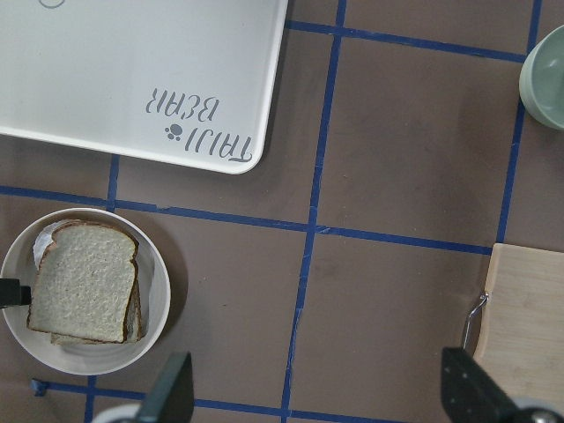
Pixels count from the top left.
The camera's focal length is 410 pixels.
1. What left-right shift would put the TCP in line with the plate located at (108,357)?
left 22.5 centimeters
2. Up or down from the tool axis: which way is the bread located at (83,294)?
down
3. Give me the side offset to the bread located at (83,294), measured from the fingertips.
left 24.1 centimeters
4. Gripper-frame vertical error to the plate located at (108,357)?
down 15.6 centimeters
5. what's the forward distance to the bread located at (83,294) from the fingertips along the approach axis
about 29.9 centimeters
